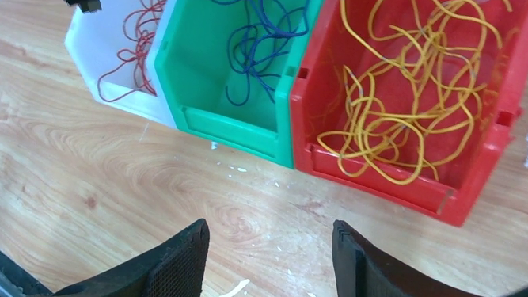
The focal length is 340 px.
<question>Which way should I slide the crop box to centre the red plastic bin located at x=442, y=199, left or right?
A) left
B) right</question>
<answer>B</answer>
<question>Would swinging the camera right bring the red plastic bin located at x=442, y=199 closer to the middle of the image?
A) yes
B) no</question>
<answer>A</answer>
